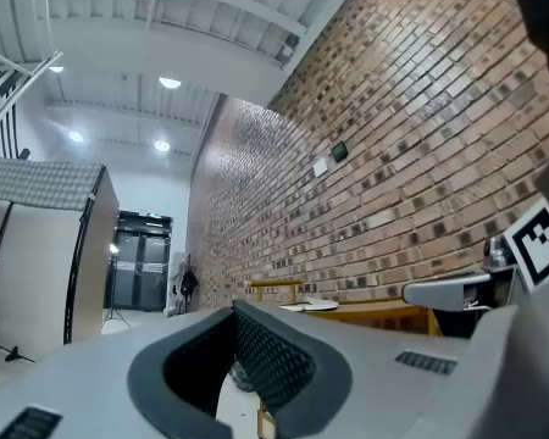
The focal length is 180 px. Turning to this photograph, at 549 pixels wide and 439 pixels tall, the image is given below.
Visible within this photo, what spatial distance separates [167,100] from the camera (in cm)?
408.7

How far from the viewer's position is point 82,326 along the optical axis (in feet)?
2.850

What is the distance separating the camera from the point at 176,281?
3338 mm

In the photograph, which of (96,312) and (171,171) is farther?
(171,171)

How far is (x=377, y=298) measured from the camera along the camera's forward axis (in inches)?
28.73

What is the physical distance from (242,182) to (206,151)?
9.539 ft

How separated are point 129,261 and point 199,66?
5.509m

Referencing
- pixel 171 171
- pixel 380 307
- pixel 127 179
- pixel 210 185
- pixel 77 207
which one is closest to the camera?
pixel 380 307

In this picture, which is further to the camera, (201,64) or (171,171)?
(171,171)

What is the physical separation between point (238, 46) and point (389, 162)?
5.618 feet

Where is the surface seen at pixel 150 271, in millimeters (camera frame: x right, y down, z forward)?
(-3665, 1639, 4649)

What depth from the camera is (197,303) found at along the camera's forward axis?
3.200 metres

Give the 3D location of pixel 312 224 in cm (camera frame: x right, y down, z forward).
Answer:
(22.8, 3.3, 111.1)

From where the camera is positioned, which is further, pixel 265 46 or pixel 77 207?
pixel 265 46

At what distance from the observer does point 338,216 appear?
0.968m

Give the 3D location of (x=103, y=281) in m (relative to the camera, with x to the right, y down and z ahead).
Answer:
(-1.796, 0.706, 1.393)

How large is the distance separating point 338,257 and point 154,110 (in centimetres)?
617.2

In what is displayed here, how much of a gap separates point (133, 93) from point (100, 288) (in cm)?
525.1

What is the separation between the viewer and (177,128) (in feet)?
16.475

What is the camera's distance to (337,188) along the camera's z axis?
3.248 feet

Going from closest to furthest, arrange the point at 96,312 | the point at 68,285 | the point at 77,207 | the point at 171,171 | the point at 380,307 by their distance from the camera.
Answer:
the point at 380,307 → the point at 68,285 → the point at 77,207 → the point at 96,312 → the point at 171,171

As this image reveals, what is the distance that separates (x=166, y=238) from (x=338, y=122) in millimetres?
5816

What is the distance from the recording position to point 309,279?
106.9 centimetres
